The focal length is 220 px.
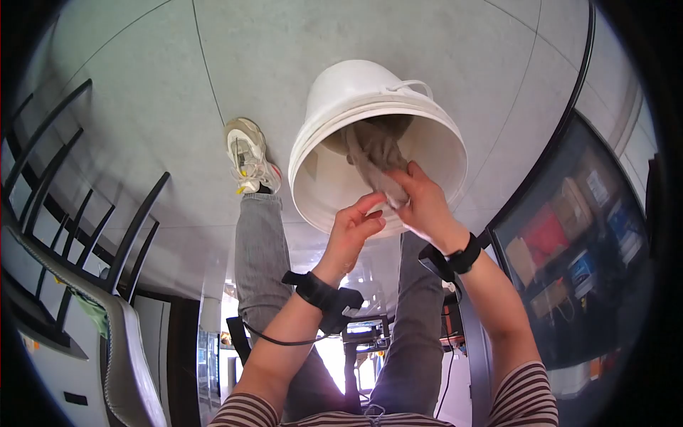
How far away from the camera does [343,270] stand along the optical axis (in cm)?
27.7

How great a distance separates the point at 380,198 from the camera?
30.0cm

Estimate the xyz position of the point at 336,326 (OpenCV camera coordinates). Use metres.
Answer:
(0.009, 0.152, 0.257)

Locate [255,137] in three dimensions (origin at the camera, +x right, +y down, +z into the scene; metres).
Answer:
(-0.170, -0.166, 0.465)

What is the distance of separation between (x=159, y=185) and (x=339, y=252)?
60.2 centimetres

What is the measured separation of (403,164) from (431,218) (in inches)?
3.84

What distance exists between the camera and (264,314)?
0.335 meters

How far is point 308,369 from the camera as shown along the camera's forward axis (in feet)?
1.037

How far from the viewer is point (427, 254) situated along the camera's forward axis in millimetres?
308

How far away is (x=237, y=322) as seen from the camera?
331 millimetres

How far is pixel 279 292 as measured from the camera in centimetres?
37.3

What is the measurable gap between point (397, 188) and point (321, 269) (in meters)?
0.149

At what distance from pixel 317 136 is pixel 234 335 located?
0.356 metres

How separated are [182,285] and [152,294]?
1.399 feet

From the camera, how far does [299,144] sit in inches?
9.89

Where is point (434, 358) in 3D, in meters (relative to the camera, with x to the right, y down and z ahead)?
(0.221, 0.313, 0.341)

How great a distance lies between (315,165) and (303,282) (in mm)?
226

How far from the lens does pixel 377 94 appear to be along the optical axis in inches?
8.28
